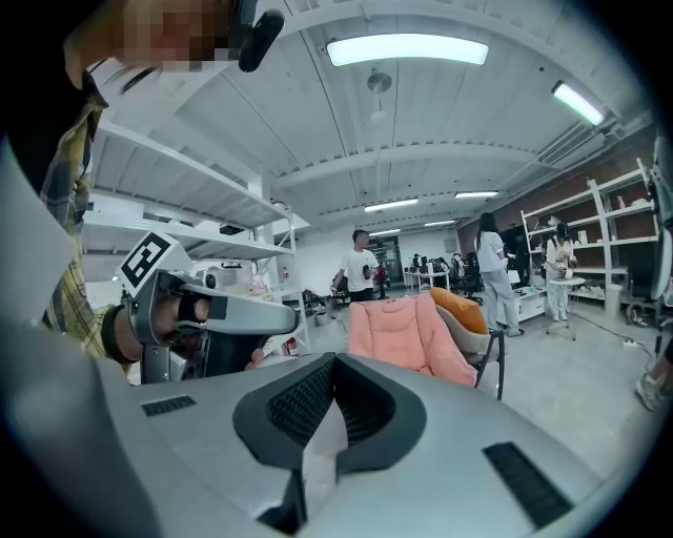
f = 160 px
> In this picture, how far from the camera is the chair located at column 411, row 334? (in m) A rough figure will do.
1.00m
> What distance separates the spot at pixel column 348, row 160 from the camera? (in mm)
2136mm
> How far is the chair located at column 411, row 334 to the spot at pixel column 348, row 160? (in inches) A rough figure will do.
97in
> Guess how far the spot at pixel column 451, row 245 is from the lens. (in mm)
4808mm
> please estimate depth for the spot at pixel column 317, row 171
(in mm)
2261mm
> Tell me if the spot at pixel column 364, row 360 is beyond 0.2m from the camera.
no
